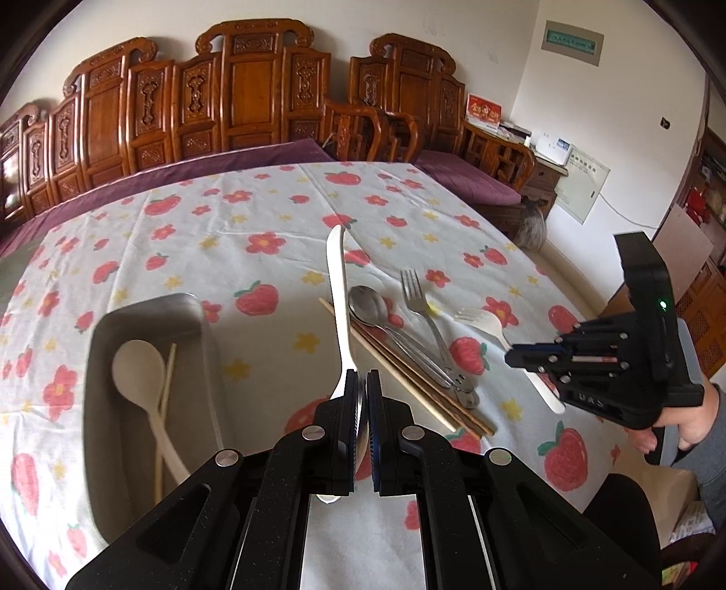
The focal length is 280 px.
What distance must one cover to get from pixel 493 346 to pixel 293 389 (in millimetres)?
227

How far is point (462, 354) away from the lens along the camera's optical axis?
28.7cm

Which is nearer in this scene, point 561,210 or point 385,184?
point 385,184

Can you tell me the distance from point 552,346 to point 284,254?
323 mm

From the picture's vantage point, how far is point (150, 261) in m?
0.306

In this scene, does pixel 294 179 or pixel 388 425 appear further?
pixel 294 179

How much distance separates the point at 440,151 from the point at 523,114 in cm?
85.7

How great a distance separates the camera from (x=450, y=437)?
0.221 metres

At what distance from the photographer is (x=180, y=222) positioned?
37.5cm

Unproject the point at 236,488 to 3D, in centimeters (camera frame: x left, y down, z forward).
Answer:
(3.4, 4.8, 5.7)

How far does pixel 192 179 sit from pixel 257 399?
21.15 inches

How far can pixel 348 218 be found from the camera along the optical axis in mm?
437

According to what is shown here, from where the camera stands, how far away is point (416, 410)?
23.6 cm

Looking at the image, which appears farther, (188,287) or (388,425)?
(188,287)

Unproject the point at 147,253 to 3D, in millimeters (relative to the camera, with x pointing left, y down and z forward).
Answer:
(316, -81, 315)

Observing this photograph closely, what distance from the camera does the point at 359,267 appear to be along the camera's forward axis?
35.5cm

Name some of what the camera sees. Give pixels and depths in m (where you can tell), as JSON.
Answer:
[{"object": "metal fork", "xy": [417, 295], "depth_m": 0.334}, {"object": "grey metal tray", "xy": [150, 312], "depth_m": 0.205}, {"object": "chopstick", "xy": [164, 408], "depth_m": 0.186}, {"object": "cream plastic spoon", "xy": [336, 295]}]

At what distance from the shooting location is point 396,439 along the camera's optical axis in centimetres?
8.0
